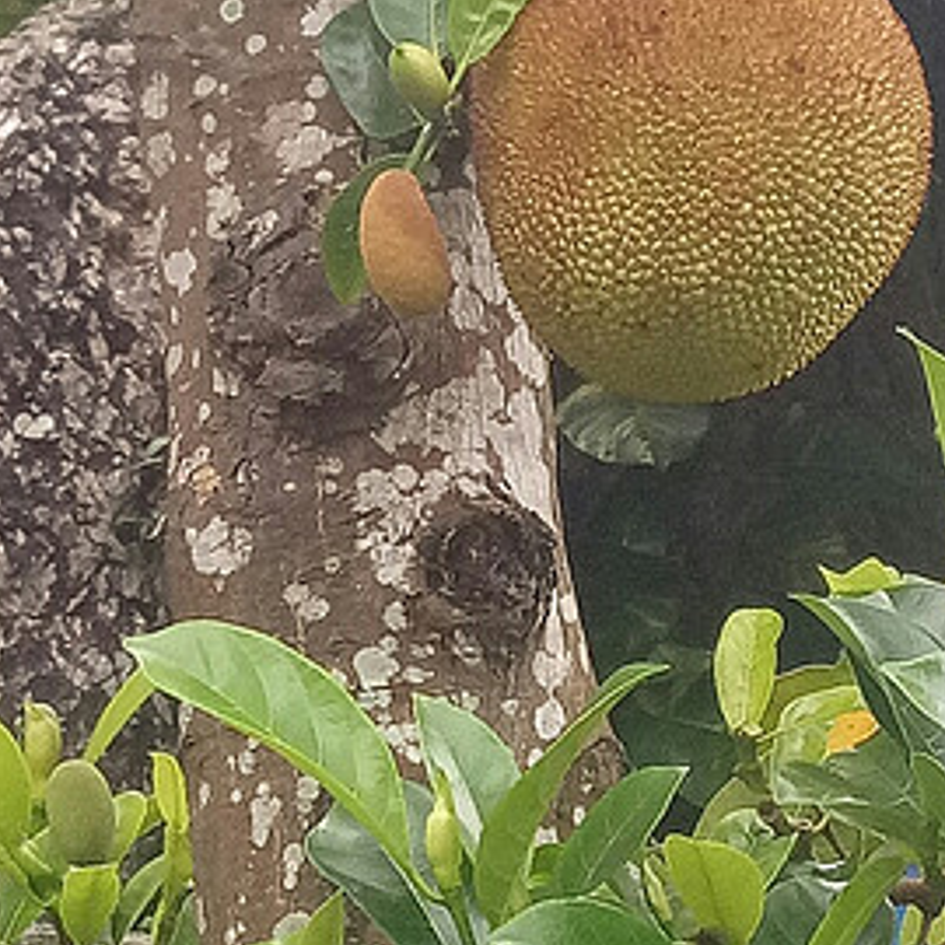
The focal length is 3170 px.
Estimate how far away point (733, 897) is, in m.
1.575
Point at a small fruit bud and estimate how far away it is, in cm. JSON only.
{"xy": [404, 246], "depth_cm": 176.1}
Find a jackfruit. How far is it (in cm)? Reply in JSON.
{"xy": [701, 134], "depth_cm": 179.8}
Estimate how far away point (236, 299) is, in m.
1.832
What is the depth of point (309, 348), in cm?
180.6
